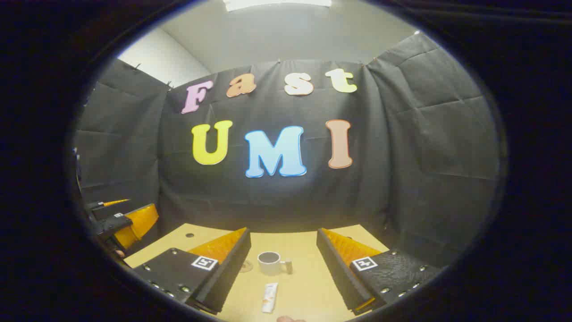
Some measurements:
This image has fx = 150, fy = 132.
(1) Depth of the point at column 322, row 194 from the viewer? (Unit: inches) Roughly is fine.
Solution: 31 in
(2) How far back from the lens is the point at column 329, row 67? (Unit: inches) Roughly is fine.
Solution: 34 in
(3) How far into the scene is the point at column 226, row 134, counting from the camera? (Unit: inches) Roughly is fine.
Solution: 32 in
